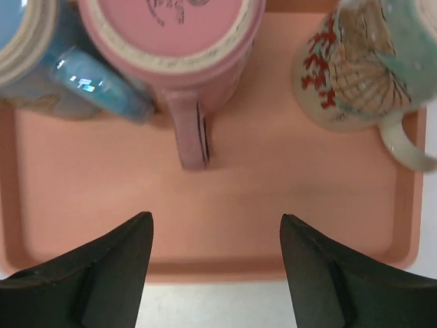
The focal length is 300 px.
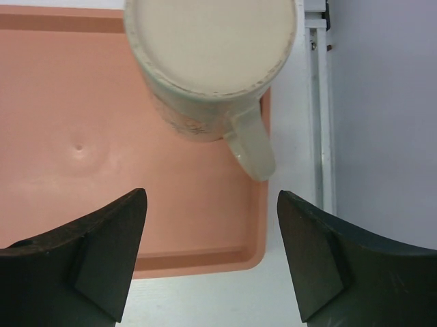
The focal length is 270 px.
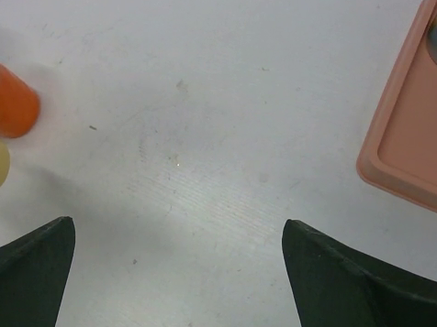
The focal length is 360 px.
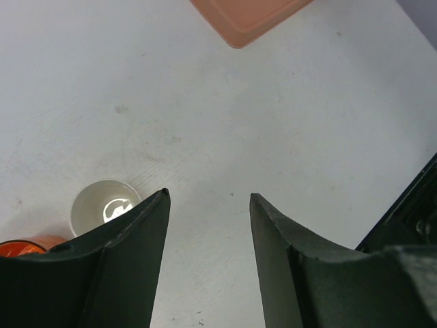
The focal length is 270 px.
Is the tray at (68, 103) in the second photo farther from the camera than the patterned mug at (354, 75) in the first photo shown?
yes

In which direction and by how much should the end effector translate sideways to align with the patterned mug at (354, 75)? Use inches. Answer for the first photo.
right: 3.0

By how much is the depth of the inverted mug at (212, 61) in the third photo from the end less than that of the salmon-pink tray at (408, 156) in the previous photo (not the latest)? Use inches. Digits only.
9.4

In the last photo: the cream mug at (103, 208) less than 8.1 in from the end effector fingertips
no

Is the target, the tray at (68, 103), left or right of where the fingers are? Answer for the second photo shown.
left

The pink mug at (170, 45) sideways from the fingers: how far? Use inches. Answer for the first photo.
left: 0.8

